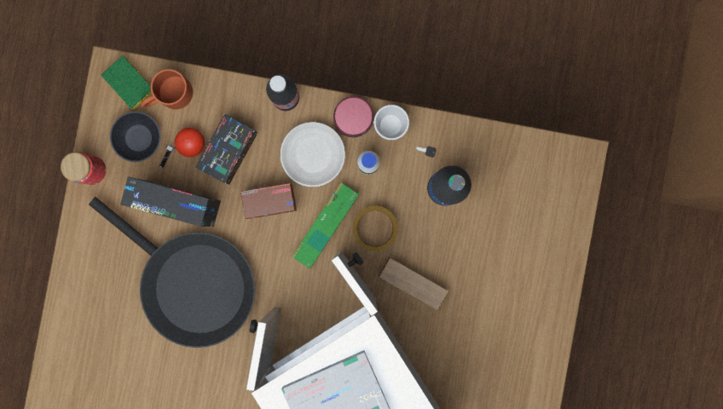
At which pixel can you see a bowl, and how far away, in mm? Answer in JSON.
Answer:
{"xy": [312, 154], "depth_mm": 2432}

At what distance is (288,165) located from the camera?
7.922ft

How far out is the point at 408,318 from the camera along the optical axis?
2.43 m

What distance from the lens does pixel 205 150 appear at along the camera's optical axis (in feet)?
7.74

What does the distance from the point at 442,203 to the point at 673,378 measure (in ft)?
4.23

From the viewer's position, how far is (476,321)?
95.66 inches

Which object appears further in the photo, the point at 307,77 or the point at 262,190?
the point at 307,77

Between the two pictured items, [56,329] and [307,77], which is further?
[307,77]

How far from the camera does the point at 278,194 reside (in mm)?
2352

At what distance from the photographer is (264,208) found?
2351 mm

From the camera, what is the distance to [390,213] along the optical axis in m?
2.39

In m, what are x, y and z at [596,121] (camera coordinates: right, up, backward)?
(0.666, 0.236, -3.257)

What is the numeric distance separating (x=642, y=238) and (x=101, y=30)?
1645mm

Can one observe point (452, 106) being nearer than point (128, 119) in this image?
No

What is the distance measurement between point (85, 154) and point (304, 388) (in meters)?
0.69

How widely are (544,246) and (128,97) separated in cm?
93.2

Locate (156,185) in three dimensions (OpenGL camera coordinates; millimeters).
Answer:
(-400, 37, -2237)

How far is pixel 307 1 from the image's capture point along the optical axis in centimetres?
326.3
